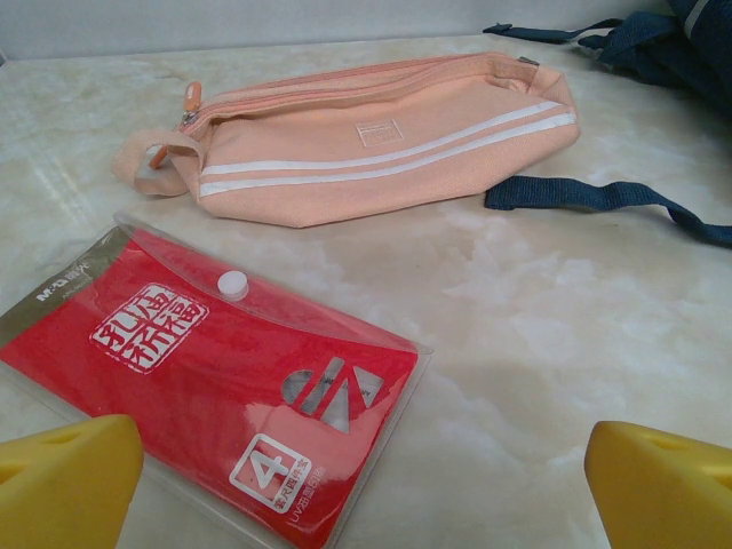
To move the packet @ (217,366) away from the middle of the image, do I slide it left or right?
Left
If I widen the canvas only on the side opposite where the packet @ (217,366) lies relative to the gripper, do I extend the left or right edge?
Right
